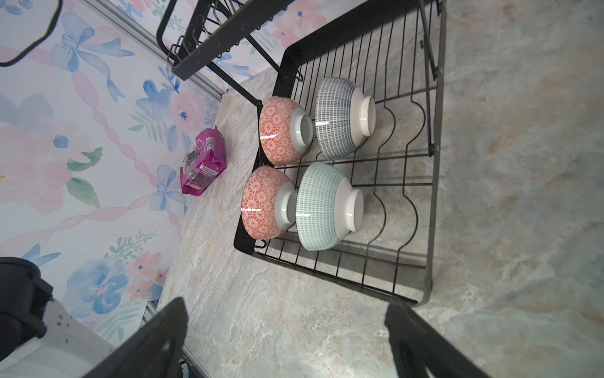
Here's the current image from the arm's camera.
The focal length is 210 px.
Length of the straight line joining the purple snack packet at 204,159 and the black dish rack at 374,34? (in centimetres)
I'd say 47.5 cm.
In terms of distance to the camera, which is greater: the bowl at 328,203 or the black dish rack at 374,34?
My answer is the black dish rack.
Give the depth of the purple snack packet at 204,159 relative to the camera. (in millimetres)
It's roughly 579 mm from the lens.
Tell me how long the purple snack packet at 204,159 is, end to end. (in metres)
Probably 0.197 m.
